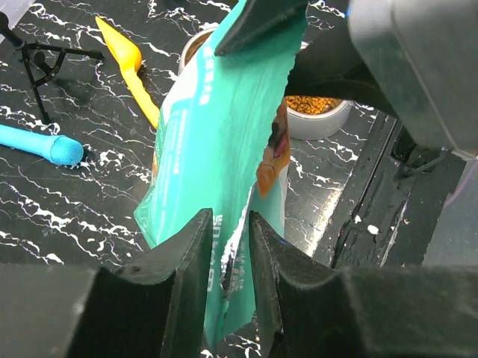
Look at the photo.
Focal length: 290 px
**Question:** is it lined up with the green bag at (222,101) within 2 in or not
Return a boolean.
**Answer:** true

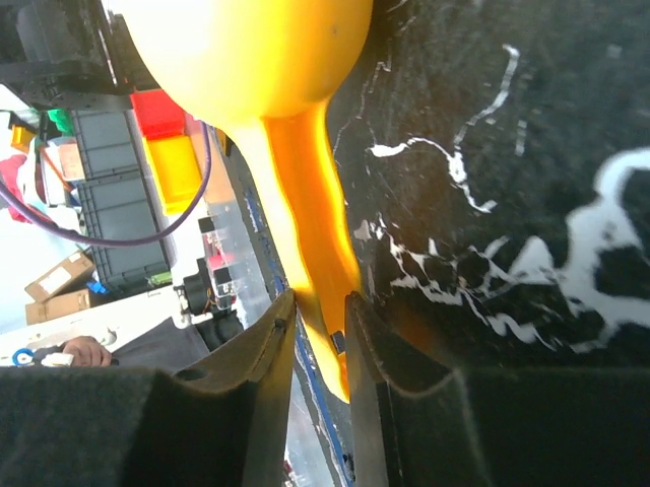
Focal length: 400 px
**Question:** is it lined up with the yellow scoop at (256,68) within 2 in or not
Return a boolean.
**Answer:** false

